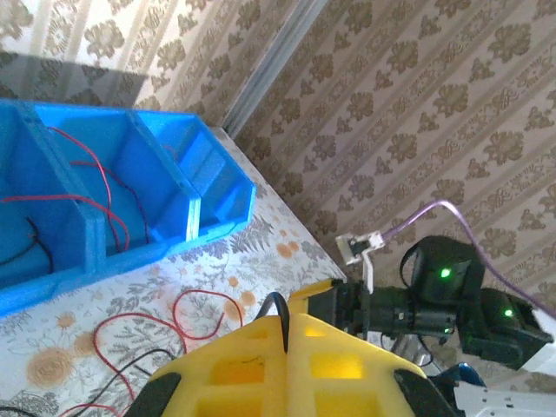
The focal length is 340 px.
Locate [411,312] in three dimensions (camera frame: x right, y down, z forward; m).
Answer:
(0.153, 0.121, 0.396)

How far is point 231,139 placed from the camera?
946 millimetres

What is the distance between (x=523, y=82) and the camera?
63.0 centimetres

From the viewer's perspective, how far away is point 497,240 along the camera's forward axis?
69.9cm

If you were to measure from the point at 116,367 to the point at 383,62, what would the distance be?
0.76 m

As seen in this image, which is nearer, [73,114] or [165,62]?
[73,114]

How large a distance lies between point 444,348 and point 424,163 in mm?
438

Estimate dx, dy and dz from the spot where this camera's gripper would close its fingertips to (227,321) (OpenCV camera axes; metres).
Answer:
(-0.087, 0.142, 0.439)

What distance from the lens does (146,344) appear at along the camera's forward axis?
1.427 feet

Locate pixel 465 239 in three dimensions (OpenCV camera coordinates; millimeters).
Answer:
(398, 65, 727)

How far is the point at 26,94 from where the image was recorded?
55.2 centimetres

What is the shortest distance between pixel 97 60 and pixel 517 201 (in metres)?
0.83

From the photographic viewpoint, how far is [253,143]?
0.99 meters

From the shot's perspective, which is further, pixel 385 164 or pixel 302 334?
pixel 385 164

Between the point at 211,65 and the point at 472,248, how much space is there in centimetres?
66.6

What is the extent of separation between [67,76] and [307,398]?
0.69 meters

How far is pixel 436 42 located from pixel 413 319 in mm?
583

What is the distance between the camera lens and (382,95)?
0.77 meters

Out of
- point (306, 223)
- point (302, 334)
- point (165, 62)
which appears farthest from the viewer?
point (306, 223)

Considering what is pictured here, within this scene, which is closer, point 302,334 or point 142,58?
point 302,334

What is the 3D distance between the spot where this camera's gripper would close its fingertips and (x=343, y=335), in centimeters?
2.1

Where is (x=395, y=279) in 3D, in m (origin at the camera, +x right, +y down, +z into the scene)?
(0.280, 0.171, 0.824)

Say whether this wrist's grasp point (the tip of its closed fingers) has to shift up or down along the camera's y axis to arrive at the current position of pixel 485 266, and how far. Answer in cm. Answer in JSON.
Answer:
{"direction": "down", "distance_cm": 2.9}

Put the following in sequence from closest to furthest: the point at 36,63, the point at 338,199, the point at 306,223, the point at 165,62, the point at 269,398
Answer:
the point at 269,398 < the point at 36,63 < the point at 165,62 < the point at 338,199 < the point at 306,223

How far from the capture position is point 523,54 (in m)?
0.62

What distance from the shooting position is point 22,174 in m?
0.44

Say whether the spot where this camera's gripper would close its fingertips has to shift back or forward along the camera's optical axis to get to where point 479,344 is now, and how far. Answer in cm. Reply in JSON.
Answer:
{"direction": "forward", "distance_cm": 28.3}
